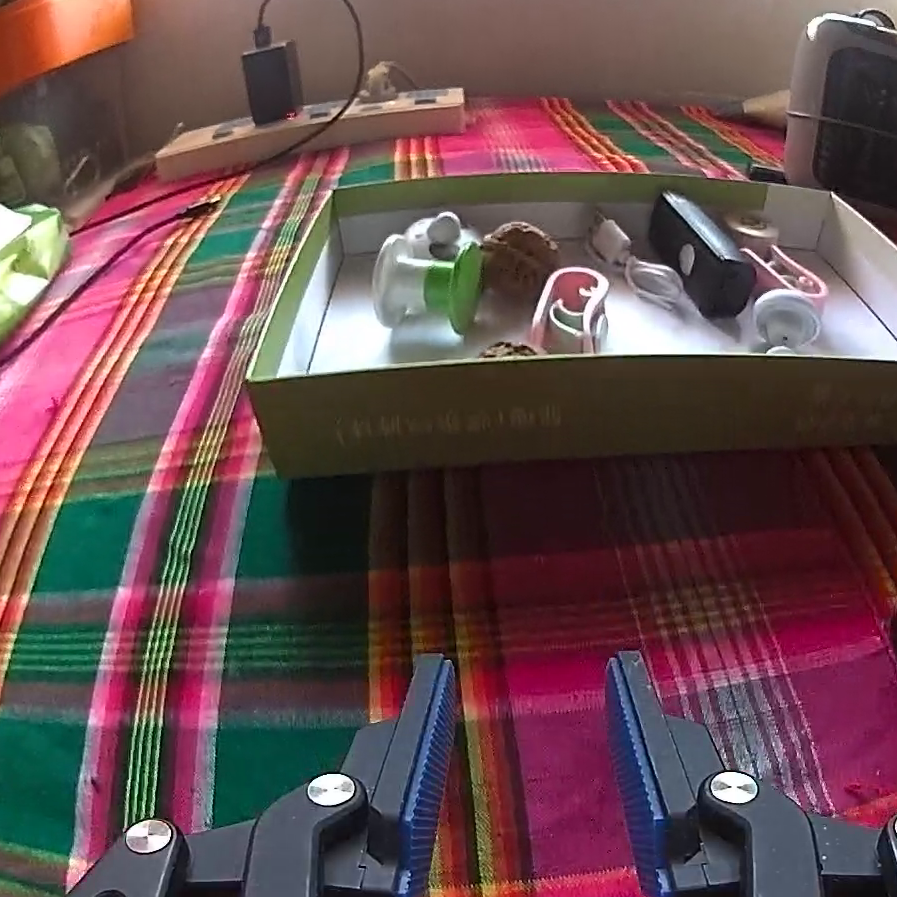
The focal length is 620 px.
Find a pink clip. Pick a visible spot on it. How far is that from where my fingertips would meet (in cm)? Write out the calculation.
Where the fingertips would meet: at (522, 669), depth ≈ 13.1 cm
Pink clip: at (568, 319), depth ≈ 19.8 cm
Ahead = object depth - fingertip depth = 19.8 - 13.1 = 6.7 cm
Right of the fingertips ≈ 1.5 cm
Down from the fingertips ≈ -9.8 cm
Distance = sqrt(ahead^2 + right^2 + down^2) = sqrt(6.7^2 + 1.5^2 + (-9.8)^2) = 12.0 cm
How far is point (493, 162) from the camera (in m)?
0.340
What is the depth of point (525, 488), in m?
0.167
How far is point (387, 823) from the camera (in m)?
0.073
